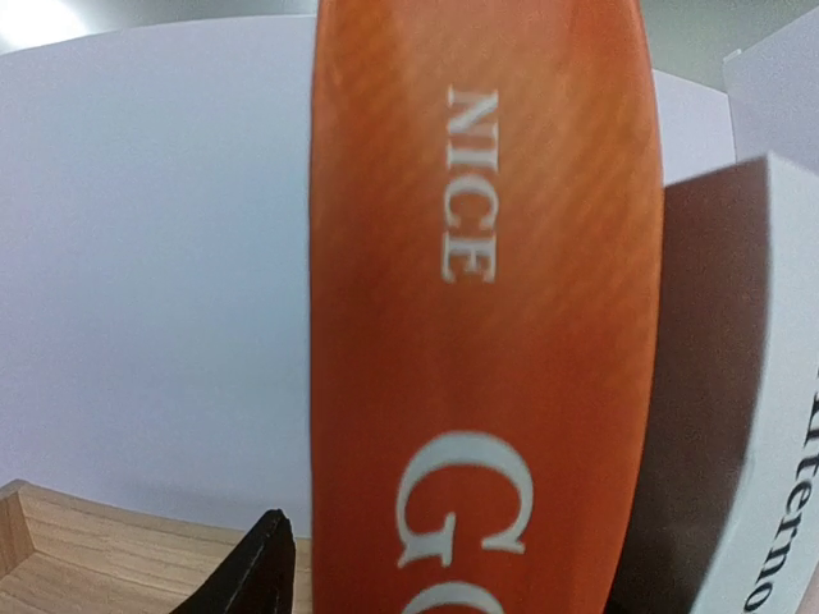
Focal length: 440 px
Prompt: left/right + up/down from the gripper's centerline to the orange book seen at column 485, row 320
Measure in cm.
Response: right: 1.1cm, then up: 6.4cm

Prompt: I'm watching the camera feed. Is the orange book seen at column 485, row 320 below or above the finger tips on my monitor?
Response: above

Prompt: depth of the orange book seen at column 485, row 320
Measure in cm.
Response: 5.1cm

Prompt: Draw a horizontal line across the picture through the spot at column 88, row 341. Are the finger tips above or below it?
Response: below

